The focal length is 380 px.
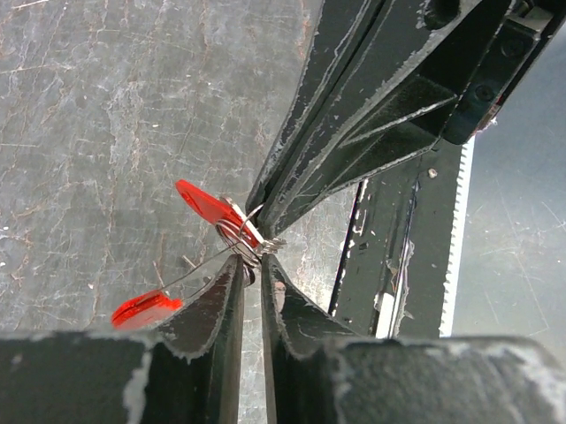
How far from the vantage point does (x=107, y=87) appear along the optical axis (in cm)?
37.9

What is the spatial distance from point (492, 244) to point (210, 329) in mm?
449

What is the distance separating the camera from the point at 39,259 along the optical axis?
0.312m

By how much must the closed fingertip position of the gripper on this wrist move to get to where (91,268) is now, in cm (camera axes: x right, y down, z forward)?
(-15.5, 3.0, 17.3)

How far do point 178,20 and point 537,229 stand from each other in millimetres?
489

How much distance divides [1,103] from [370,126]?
37.5 centimetres

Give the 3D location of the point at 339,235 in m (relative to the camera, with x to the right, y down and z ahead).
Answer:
(0.057, 0.024, 0.401)

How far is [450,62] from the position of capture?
0.127 meters

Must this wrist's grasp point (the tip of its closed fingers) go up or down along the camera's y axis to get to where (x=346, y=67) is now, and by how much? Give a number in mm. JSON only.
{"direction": "up", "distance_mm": 60}

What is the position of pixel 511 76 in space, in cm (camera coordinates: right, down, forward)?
(7.1, -4.2, 12.4)

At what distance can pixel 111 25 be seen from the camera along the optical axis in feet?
1.324

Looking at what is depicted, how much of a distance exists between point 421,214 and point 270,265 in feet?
1.131

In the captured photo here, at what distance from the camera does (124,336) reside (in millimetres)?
33

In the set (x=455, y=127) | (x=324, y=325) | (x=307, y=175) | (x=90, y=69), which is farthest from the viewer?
(x=90, y=69)

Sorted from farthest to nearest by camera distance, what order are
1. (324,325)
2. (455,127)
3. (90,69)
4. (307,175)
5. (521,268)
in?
(521,268) > (90,69) > (455,127) > (307,175) > (324,325)

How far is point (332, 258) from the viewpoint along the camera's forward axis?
0.390 metres

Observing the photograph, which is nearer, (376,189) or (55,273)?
(55,273)

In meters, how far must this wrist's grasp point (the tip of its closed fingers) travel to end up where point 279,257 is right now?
0.226

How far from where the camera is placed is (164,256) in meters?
0.343

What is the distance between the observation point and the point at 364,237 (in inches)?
16.08

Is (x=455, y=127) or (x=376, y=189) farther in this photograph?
(x=376, y=189)

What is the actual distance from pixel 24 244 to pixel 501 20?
1.172ft

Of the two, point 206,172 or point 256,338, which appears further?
point 206,172

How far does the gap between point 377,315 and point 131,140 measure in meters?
0.299

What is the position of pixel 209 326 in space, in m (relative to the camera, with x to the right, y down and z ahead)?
(-0.016, 0.024, 0.080)

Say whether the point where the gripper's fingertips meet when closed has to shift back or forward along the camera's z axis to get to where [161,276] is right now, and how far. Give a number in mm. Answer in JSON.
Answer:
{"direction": "forward", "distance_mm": 188}

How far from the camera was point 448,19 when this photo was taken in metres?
0.096
